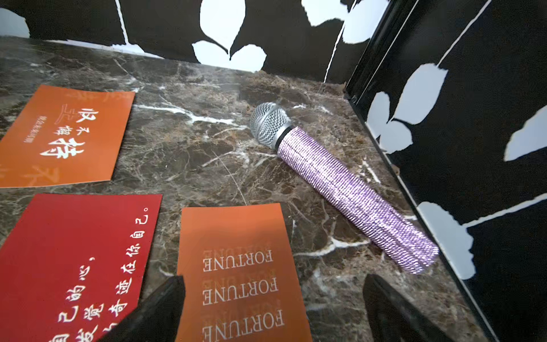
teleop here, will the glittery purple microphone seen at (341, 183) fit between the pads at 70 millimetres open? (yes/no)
Yes.
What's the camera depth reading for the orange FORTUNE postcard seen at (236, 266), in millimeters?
The orange FORTUNE postcard seen at (236, 266) sits about 169 millimetres away.
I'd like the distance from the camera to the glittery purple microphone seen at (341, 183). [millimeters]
Maybe 212 millimetres.
